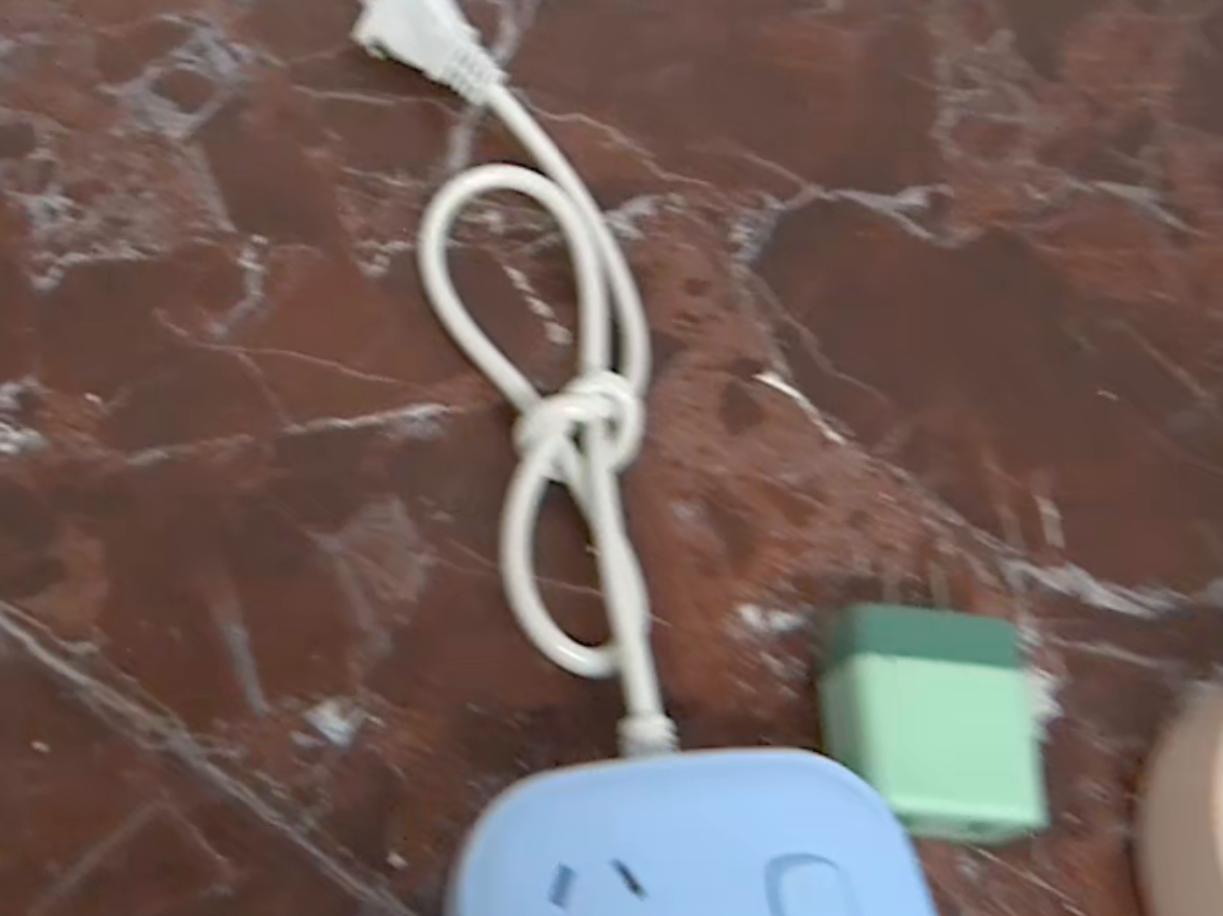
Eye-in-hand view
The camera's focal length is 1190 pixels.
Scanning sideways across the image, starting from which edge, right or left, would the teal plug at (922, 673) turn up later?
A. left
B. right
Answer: A.
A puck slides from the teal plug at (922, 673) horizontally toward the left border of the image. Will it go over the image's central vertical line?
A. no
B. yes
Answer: B.
